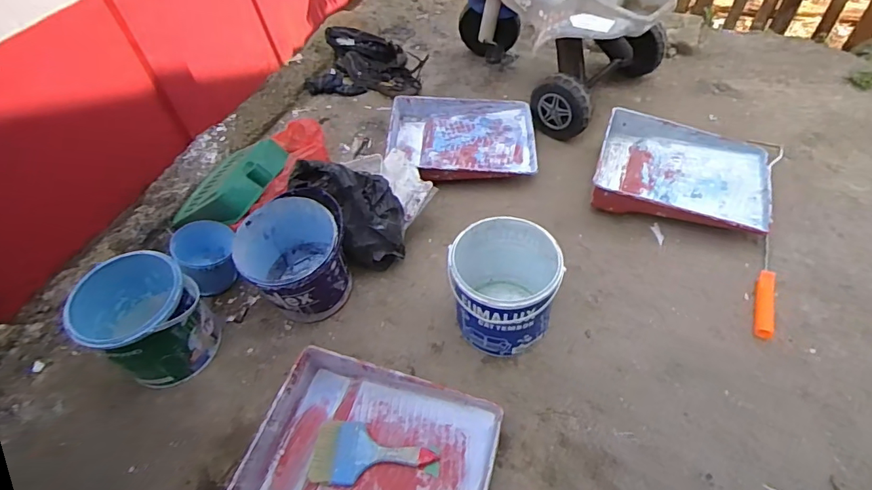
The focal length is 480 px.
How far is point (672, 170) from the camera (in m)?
1.07
